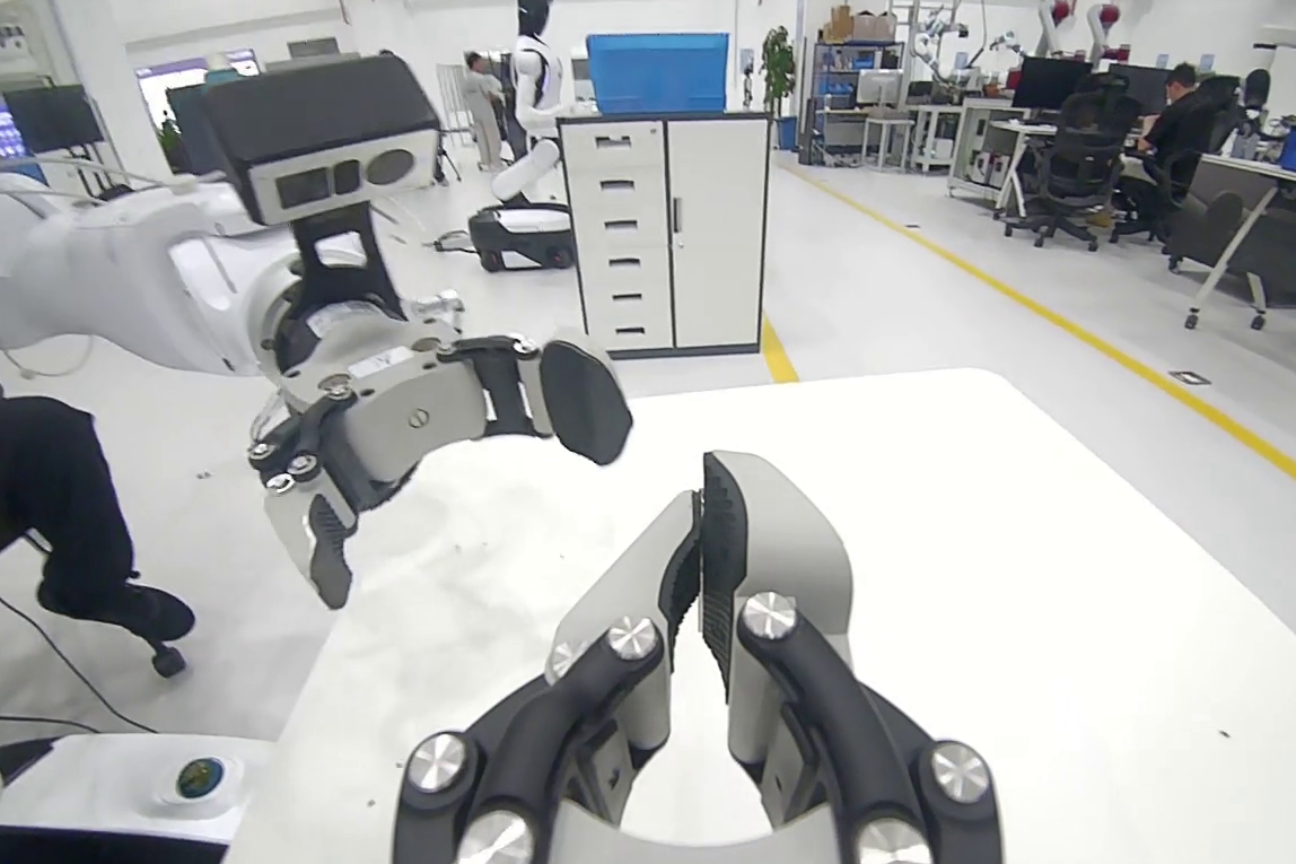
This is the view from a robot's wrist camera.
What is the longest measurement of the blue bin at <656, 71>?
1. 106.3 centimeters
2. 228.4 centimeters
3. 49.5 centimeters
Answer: 3
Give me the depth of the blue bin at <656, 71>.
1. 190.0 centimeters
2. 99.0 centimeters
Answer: 1
